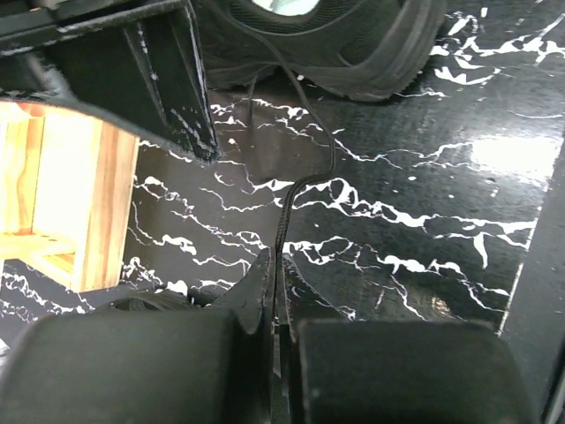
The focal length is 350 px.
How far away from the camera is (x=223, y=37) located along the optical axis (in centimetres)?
24.0

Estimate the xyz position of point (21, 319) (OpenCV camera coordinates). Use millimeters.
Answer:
(-429, 170, 557)

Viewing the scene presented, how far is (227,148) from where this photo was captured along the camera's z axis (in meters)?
0.344

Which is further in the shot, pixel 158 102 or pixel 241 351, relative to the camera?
pixel 158 102

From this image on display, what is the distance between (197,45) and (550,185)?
224mm

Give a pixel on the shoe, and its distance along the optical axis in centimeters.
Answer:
[353, 53], 21.6 centimeters

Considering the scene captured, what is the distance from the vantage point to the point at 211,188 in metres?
0.354

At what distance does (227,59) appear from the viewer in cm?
27.4

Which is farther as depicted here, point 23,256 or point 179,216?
point 23,256

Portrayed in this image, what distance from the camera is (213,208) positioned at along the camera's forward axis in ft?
1.156

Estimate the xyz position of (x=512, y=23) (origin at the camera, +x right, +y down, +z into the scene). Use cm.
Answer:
(15.1, -12.7, 22.6)

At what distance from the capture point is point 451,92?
0.243m

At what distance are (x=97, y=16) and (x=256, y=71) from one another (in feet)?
0.639

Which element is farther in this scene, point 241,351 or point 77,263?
point 77,263

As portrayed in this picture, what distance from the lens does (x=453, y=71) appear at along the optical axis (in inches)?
9.56

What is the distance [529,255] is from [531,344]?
57mm

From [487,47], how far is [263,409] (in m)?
0.264

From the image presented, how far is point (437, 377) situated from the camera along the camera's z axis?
0.031m

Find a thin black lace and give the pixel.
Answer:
(305,181)
